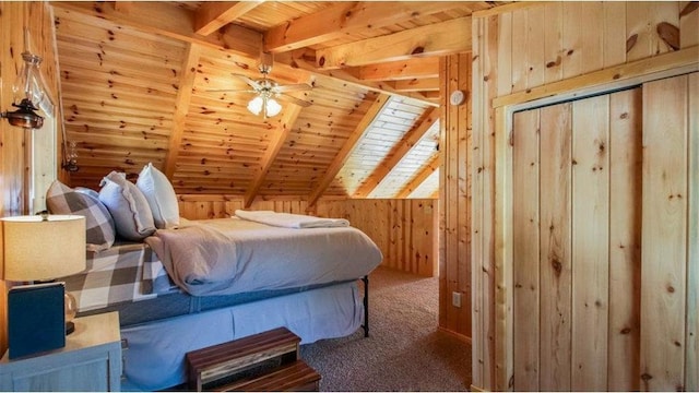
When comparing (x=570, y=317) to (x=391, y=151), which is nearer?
(x=570, y=317)

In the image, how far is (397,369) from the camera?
232 cm

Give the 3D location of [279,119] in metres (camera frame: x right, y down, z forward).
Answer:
(-0.89, -0.98, 4.38)

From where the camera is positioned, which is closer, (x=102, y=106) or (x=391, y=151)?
(x=102, y=106)

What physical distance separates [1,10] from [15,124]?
1.69ft

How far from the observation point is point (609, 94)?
1530 millimetres

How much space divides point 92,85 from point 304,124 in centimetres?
222

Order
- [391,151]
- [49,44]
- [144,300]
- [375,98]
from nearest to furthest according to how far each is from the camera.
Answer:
[144,300]
[49,44]
[375,98]
[391,151]

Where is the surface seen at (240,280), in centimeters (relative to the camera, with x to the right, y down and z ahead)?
(-68, 52, 215)

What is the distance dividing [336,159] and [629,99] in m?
4.19

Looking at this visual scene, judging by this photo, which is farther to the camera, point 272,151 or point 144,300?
point 272,151

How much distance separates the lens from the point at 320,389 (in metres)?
2.10

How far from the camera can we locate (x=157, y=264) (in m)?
2.00

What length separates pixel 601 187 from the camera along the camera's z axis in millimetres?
1568

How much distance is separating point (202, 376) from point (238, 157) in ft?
10.9

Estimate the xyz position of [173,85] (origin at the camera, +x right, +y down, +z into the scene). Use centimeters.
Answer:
(-176, -110, 344)

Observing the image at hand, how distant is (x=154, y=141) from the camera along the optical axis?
4.01 metres

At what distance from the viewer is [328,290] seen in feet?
8.85

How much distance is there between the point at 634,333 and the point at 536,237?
549 millimetres

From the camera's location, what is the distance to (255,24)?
293 cm

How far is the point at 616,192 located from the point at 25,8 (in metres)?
2.84

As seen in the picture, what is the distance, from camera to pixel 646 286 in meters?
1.41

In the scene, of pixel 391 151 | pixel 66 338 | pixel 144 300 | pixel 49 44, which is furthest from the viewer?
pixel 391 151
